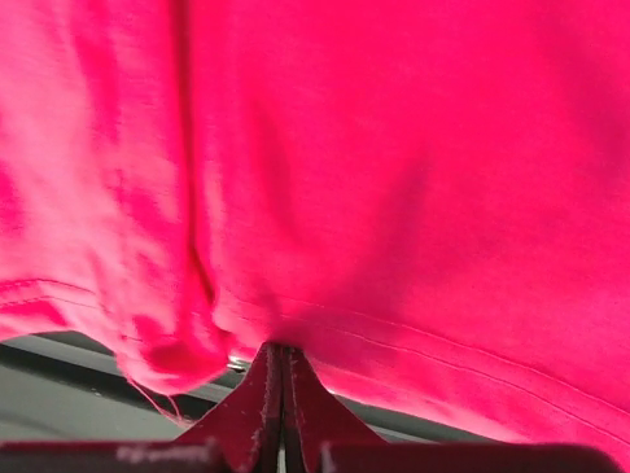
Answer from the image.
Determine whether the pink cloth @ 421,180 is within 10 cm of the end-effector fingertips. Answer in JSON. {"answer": true}
